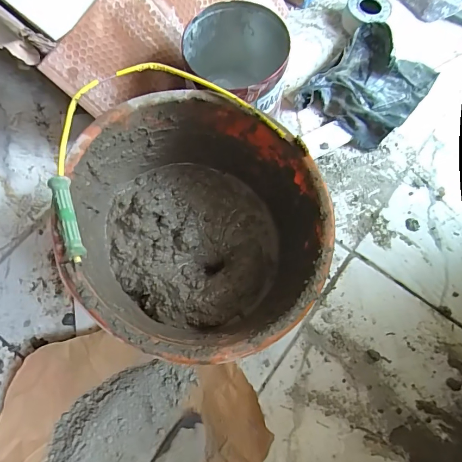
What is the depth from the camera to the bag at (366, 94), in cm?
65.7
